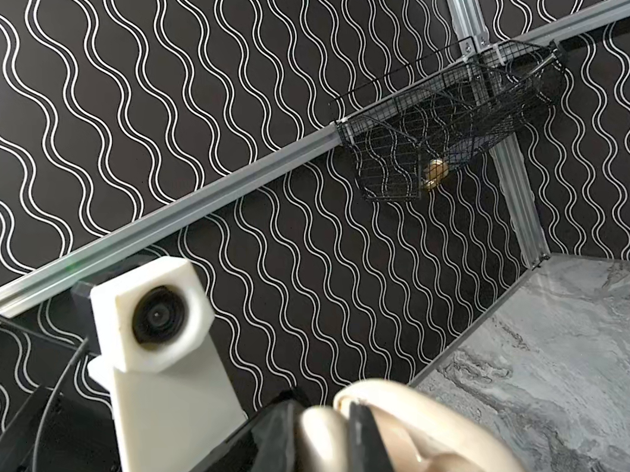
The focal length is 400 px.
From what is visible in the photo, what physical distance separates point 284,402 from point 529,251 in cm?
82.4

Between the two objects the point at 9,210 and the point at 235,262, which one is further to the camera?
the point at 235,262

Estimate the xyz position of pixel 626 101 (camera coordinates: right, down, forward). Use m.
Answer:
(0.491, -0.199, 0.607)

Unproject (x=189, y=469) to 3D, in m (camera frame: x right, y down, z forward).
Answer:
(-0.049, 0.085, 0.163)

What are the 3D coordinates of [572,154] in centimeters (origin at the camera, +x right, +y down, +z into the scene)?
(47.2, -14.1, 71.2)

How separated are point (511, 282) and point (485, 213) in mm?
162

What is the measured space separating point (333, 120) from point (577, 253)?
56.2 cm

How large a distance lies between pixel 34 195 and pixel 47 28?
174 millimetres

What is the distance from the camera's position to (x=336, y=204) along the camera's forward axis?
62.7 centimetres

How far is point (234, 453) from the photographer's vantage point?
153 millimetres

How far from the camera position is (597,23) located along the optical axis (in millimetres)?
552

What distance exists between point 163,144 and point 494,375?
548mm

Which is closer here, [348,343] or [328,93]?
[328,93]

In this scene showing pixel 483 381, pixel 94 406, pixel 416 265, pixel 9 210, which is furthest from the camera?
pixel 416 265

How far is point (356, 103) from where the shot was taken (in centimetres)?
63.3

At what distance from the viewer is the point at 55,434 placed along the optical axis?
0.189 meters

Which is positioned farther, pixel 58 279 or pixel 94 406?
pixel 58 279

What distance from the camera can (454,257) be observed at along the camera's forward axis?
0.765 m

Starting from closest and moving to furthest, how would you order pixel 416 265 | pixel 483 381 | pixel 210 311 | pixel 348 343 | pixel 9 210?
pixel 210 311
pixel 9 210
pixel 483 381
pixel 348 343
pixel 416 265

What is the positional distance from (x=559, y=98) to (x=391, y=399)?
0.761m

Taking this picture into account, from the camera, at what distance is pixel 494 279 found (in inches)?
32.40

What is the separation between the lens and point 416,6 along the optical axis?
0.682 m

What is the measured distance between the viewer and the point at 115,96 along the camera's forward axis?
0.467 metres
